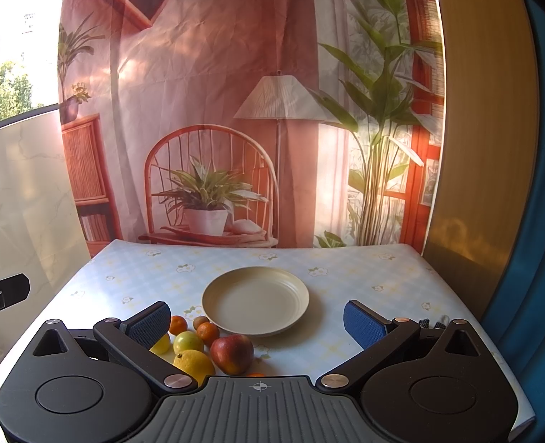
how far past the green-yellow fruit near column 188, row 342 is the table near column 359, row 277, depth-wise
8.6 inches

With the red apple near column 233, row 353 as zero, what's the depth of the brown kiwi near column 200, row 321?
3.9 inches

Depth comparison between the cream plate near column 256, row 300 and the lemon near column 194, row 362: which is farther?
the cream plate

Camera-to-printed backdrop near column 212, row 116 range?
26.3 inches

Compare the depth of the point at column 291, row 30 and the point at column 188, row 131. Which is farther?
the point at column 188, row 131

